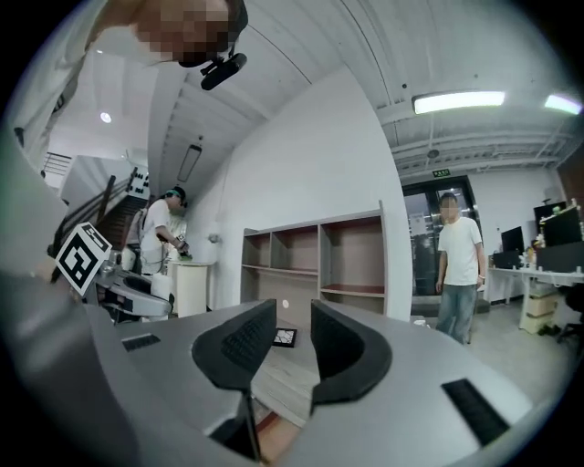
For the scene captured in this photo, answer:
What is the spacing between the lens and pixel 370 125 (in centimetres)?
63.9

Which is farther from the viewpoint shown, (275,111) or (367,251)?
(275,111)

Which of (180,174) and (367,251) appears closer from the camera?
(367,251)

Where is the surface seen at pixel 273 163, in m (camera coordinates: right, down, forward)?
(-0.179, -0.608, 1.164)

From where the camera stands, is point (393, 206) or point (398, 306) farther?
point (393, 206)

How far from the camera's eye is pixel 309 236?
77.3cm

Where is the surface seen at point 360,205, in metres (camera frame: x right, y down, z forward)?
(0.329, -0.123, 0.624)

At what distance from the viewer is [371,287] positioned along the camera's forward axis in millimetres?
489

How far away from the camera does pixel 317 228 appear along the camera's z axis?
66.3cm

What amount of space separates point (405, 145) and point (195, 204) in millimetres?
4797

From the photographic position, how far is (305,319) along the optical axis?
2.280 feet

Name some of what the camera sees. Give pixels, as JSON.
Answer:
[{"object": "desk", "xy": [286, 378]}]

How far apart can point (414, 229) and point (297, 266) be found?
10.449 ft

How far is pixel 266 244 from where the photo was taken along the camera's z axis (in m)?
0.997

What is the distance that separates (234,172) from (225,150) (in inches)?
33.39

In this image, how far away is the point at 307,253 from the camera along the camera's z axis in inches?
30.00

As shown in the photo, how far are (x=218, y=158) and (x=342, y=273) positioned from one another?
9.314ft

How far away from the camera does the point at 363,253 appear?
0.571 meters
